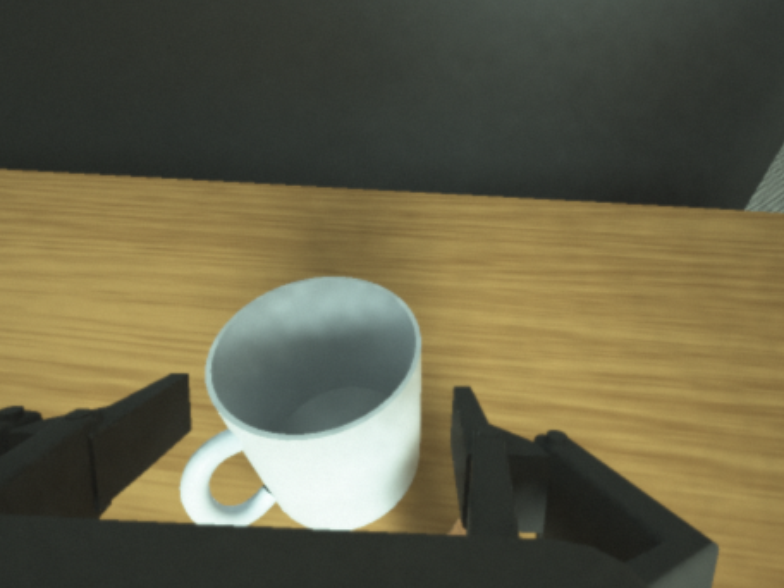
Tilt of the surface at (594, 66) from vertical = 0 deg
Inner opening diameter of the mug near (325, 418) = 9 centimeters
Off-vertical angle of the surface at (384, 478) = 1 deg
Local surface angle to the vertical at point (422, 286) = 90 deg
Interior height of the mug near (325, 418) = 9 centimeters
